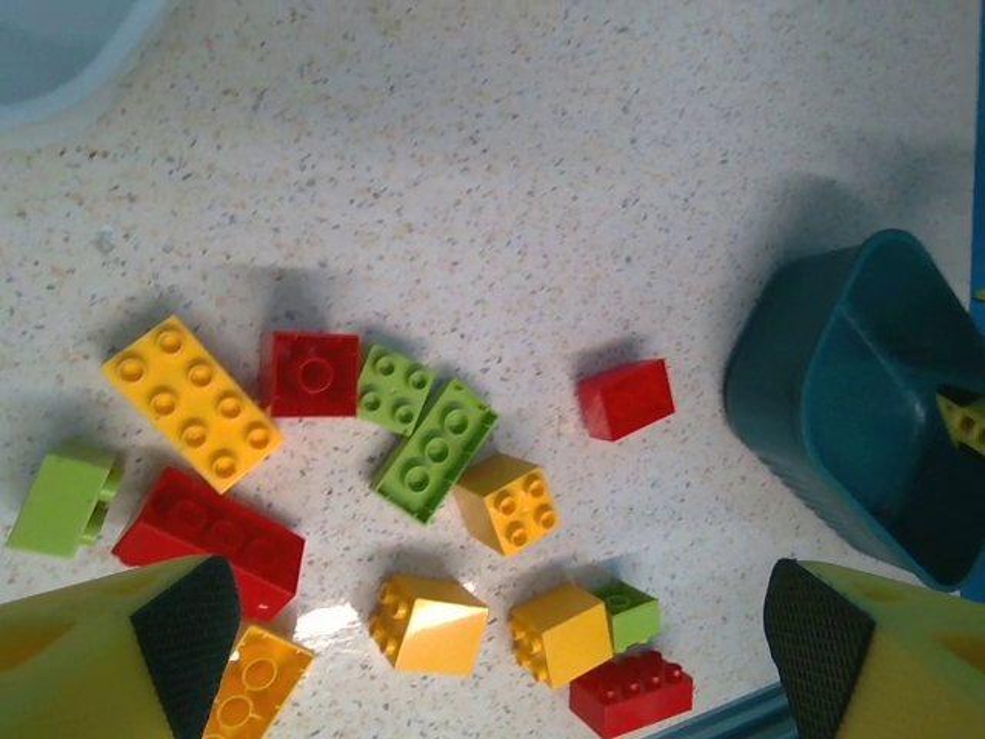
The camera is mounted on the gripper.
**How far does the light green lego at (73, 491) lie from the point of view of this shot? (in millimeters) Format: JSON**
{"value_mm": 196}

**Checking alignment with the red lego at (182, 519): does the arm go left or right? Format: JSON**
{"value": "left"}

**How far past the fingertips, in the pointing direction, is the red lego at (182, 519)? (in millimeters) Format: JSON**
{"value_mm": 101}

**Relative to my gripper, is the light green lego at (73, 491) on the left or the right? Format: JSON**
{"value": "left"}

